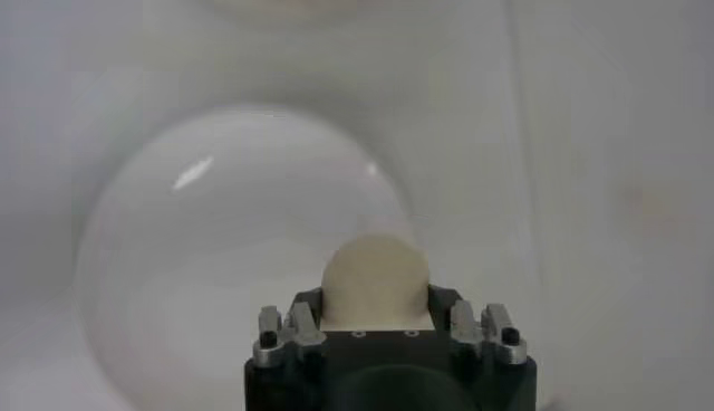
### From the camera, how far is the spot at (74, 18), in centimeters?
32.2 centimeters.

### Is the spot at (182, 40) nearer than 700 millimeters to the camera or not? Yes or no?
Yes.

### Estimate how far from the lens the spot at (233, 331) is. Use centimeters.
35.0 centimeters.

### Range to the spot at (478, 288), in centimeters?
46.2 centimeters.

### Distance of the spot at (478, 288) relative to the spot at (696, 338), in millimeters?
212 millimeters.

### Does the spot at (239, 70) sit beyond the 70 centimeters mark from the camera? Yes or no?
No.

